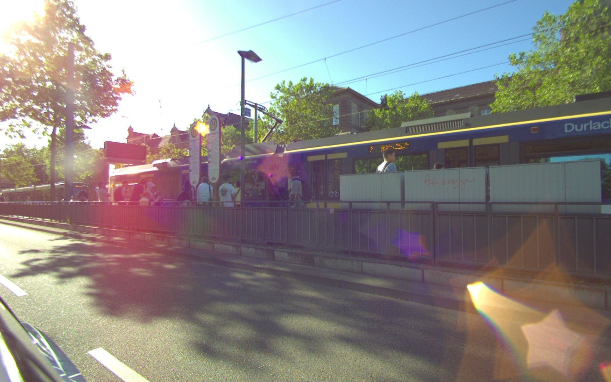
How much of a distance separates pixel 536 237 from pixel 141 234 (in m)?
9.85

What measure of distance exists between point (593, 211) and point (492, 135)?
13.7ft

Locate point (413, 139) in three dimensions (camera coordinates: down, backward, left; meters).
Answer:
(-1.33, -8.60, -3.06)

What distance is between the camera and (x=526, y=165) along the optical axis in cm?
410

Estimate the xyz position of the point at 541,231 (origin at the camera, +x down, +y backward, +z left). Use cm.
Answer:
(50, -392, -297)

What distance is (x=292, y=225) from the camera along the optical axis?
6.31m

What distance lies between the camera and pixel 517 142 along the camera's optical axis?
7.17 metres

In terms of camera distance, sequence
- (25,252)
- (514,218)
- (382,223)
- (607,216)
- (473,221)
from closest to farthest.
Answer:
(607,216) < (514,218) < (473,221) < (382,223) < (25,252)

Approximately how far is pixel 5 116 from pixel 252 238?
1984cm

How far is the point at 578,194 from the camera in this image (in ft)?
12.5

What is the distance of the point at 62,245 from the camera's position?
415 inches

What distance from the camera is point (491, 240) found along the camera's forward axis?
166 inches

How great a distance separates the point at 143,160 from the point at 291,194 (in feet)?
35.8

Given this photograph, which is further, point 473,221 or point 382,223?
point 382,223

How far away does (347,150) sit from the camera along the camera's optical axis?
9.83m

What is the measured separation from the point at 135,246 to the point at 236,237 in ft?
12.5

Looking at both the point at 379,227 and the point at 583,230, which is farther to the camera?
the point at 379,227

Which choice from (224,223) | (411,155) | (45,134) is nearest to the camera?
(224,223)

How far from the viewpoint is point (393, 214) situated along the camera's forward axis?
5.10m

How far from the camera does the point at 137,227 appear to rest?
10.2m

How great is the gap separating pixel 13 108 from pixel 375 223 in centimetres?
2327

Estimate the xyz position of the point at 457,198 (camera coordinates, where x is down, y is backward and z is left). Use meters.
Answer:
(0.12, -4.60, -2.27)

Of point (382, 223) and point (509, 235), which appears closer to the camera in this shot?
point (509, 235)
